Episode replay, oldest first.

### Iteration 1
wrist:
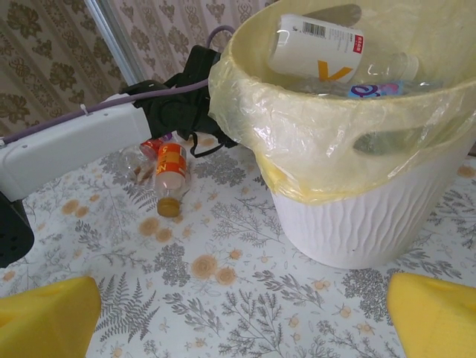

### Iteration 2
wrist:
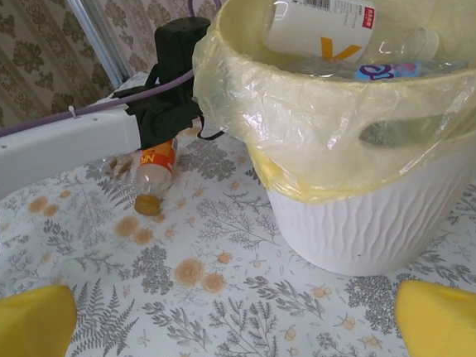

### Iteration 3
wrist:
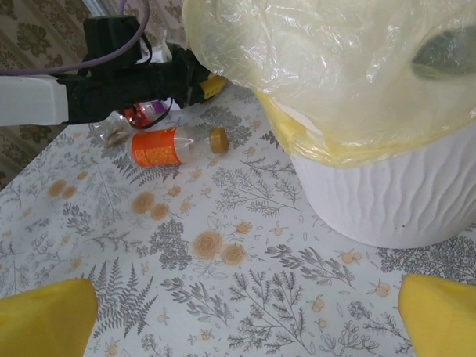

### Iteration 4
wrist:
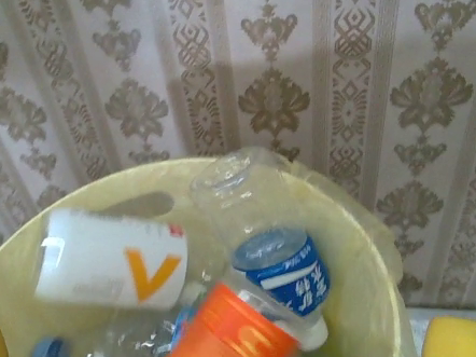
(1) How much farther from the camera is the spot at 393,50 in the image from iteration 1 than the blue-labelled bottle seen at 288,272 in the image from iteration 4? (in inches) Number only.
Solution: 3.1
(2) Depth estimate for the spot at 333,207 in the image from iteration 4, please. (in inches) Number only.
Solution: 11.2
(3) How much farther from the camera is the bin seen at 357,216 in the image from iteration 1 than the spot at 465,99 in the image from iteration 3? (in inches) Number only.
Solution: 6.3
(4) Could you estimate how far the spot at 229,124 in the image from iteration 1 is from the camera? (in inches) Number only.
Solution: 10.4
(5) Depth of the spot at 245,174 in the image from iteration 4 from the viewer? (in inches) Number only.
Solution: 12.6
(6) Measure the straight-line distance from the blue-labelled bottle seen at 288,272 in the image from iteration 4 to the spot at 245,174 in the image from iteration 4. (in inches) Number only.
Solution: 3.1
